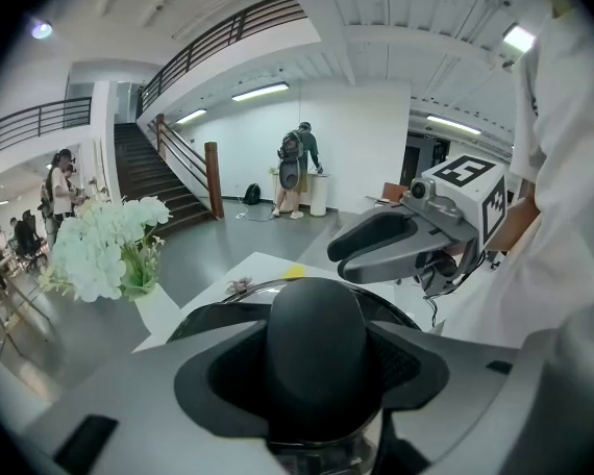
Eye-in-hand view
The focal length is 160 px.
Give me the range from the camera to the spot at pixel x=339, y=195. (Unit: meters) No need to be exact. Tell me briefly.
It's roughly 2.94 m from the lens.
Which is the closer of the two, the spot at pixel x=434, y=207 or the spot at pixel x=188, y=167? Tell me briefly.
The nearer one is the spot at pixel x=434, y=207.
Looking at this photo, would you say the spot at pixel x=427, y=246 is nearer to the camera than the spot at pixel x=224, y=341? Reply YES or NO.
NO.
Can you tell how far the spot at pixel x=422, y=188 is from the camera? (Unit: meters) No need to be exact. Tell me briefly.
0.13 m from the camera.
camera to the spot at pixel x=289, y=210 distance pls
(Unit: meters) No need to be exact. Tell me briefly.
Roughly 2.97 m from the viewpoint.
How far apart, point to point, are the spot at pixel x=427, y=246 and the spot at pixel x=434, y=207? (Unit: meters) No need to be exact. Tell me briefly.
Around 0.05 m.
